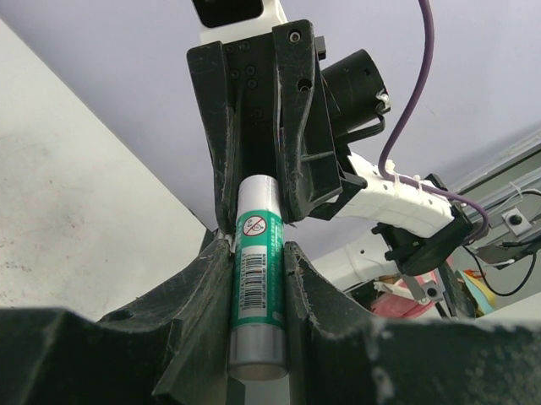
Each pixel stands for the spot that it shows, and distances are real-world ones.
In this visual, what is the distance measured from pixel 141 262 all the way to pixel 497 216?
0.75 meters

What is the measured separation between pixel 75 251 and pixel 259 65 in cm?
41.0

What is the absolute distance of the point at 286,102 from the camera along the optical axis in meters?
0.19

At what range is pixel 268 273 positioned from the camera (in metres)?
0.10

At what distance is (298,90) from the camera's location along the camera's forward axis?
0.19 m

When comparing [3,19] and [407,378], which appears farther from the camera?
[3,19]

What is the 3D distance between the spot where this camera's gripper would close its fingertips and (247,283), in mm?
34

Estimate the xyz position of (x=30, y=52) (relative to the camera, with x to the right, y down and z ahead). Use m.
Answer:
(-0.425, -0.265, 0.641)

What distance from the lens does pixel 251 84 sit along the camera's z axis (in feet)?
0.72

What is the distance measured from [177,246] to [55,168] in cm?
25.2

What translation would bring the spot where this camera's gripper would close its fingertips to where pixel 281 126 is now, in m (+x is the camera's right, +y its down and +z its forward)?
(0.011, -0.057, 0.035)

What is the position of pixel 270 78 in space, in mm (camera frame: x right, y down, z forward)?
(0, -74, 220)

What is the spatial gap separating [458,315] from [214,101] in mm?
747

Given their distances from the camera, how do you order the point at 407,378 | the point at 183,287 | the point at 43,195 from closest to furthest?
1. the point at 407,378
2. the point at 183,287
3. the point at 43,195

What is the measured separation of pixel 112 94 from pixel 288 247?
28.51 inches

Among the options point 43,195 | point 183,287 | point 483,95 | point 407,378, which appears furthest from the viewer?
point 483,95

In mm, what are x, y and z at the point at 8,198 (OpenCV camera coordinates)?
(-330, -5, 454)

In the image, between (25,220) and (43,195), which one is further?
(43,195)

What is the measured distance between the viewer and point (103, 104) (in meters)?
0.75

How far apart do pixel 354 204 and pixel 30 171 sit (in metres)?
0.44

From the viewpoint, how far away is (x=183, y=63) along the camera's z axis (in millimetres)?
717

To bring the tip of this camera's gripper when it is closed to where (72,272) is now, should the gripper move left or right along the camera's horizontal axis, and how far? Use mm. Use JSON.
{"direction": "left", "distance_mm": 255}

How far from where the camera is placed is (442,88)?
0.78 metres

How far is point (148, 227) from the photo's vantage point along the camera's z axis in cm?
65.8

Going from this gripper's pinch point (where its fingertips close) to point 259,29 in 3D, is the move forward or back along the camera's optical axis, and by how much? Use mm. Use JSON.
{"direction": "forward", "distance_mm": 73}

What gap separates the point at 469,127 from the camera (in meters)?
0.83

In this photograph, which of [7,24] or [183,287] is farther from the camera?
[7,24]
